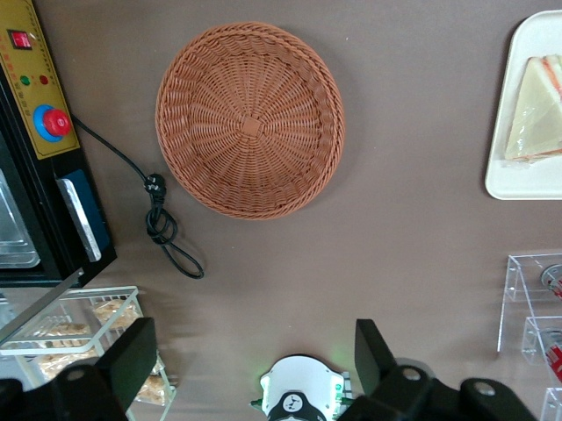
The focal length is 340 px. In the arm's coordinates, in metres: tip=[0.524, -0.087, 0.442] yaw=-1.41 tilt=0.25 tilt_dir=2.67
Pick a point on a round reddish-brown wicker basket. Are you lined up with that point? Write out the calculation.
Round reddish-brown wicker basket: at (250, 126)
Where the gripper would land: (312, 154)
Error right in the image: about -0.101 m
Error up in the image: about 0.044 m
Image right, in the arm's axes = (cos(yaw), sin(yaw)) = (cos(-1.41), sin(-1.41)) = (0.160, -0.987)
Image up, in the arm's axes = (-sin(yaw), cos(yaw)) = (0.987, 0.160)
Move = error right * image right + error up * image up = -0.101 * (0.160, -0.987) + 0.044 * (0.987, 0.160) = (0.027, 0.107) m
Goal = tip + move = (0.524, -0.087) + (0.027, 0.107) = (0.551, 0.020) m
Distance to move = sqrt(0.027^2 + 0.107^2) = 0.110 m
Lined up (within 0.02 m)? 0.110 >= 0.02, so no
